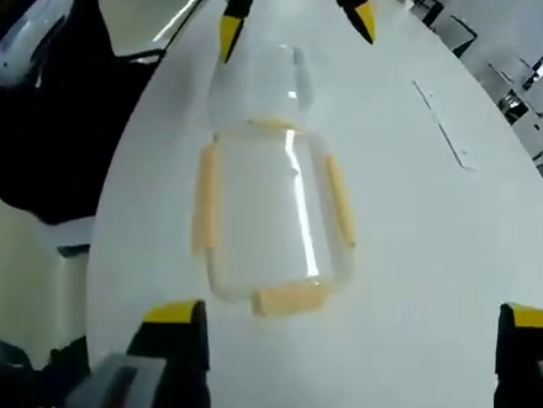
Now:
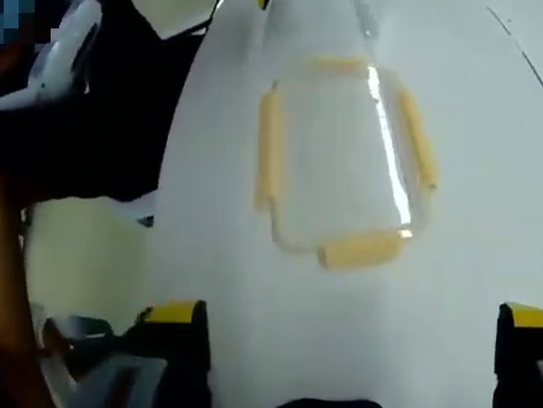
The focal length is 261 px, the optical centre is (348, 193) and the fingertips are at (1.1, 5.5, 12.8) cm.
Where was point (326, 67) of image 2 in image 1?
[263, 127]
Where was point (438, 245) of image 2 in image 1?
[358, 296]
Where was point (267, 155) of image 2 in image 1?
[206, 204]
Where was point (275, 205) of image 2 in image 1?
[212, 254]
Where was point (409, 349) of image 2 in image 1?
[342, 389]
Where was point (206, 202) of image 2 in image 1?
[145, 241]
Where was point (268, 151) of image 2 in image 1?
[207, 201]
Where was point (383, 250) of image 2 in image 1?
[310, 300]
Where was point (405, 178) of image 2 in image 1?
[328, 236]
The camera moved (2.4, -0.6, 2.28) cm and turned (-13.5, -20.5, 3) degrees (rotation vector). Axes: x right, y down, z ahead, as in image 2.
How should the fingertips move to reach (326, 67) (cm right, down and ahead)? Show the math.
In image 1: (263, 127)
Lens distortion: too large to triangulate
Depth ~ 28.4 cm
Right of the camera ~ -2.7 cm
Down from the camera ~ -15.1 cm
From the fingertips = (right, down, depth) - fingertips = (-2.7, -15.1, 28.4) - (1.1, 5.5, 12.8) = (-3.8, -20.6, 15.6) cm
Would closing now pinch that exact spot? no
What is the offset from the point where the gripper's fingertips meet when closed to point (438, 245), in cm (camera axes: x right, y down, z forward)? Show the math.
In image 1: (358, 296)
Lens distortion: too large to triangulate
Depth ~ 22.5 cm
Right of the camera ~ 8.2 cm
Down from the camera ~ 4.7 cm
From the fingertips = (right, down, depth) - fingertips = (8.2, 4.7, 22.5) - (1.1, 5.5, 12.8) = (7.1, -0.8, 9.7) cm
Would closing now pinch that exact spot? no
